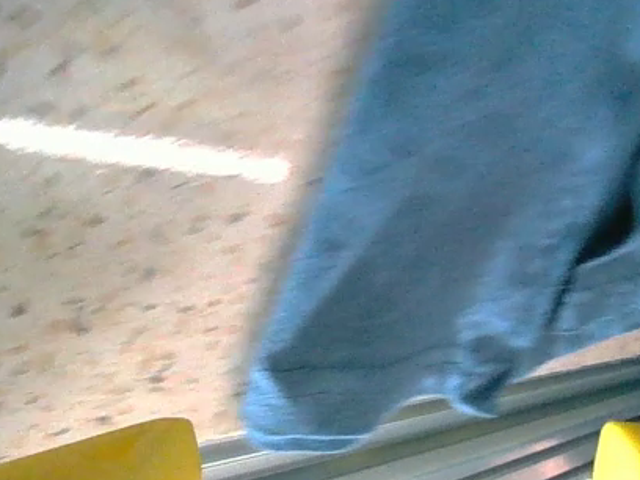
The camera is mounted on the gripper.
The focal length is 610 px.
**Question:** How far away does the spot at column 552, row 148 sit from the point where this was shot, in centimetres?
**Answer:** 15.1 centimetres

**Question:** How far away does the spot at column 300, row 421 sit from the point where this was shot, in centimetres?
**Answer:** 14.6 centimetres

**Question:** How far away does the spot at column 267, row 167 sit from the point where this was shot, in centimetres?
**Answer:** 11.8 centimetres

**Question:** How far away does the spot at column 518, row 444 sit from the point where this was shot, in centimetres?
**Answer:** 26.2 centimetres

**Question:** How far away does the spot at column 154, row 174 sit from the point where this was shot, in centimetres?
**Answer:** 10.7 centimetres

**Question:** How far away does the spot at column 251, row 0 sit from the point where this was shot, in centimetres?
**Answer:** 9.8 centimetres

